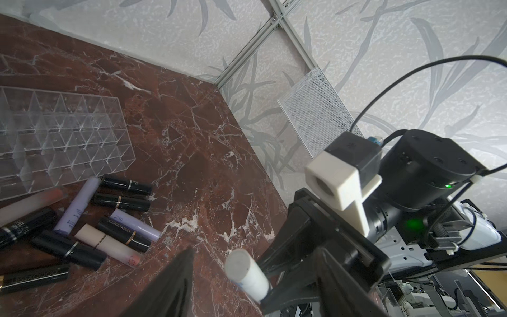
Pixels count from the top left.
Tell me the gap between the fingertips and the organizer seen at x=66, y=140. (in mm) Return JSON.
Answer: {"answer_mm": 331}
